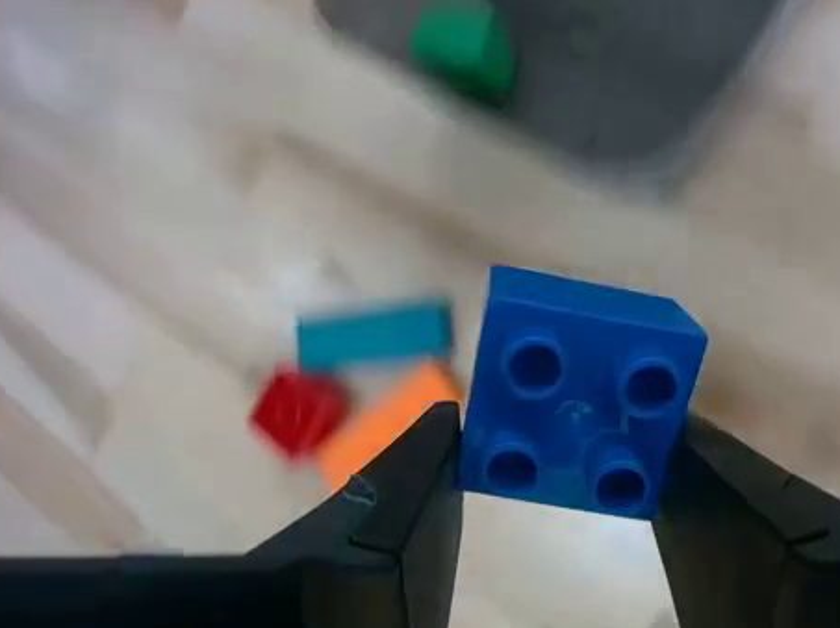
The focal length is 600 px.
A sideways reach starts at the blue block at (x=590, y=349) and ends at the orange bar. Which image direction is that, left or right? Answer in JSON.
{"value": "left"}
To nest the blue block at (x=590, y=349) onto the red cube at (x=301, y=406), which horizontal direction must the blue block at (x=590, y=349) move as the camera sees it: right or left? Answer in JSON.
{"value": "left"}
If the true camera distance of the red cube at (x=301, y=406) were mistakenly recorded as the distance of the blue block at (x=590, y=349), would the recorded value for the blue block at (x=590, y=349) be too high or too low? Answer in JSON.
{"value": "too high"}
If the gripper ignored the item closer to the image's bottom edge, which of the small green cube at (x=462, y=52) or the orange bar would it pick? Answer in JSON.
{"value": "the small green cube"}
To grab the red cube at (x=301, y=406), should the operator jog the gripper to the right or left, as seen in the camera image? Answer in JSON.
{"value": "left"}
